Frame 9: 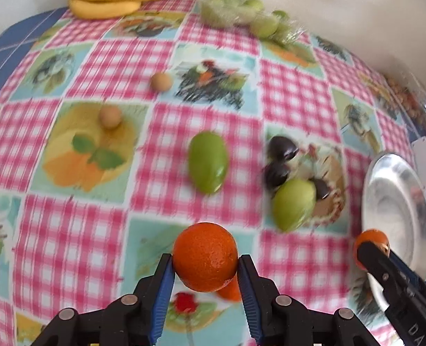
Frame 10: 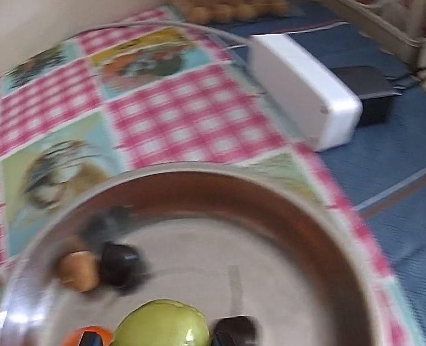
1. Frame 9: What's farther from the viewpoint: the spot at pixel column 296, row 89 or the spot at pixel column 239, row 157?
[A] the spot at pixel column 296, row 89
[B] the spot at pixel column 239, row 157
A
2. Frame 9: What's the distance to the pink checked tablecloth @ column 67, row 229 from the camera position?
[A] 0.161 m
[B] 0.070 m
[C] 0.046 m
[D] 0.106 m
A
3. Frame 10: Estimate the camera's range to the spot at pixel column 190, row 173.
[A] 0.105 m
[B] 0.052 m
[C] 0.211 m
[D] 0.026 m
C
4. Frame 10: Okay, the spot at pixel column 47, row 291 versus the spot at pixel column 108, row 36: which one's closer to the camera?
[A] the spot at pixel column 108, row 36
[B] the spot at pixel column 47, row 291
B
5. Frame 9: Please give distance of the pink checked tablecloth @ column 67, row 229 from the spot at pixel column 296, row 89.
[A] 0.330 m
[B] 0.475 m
A
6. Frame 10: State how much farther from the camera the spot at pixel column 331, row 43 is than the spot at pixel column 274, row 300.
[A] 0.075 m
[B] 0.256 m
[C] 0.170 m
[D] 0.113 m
C
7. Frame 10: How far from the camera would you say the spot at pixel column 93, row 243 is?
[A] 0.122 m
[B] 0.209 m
B
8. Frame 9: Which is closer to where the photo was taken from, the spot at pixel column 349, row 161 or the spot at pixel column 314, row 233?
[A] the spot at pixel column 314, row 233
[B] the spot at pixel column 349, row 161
A
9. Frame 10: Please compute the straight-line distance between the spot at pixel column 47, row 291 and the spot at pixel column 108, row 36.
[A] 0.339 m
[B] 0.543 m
A
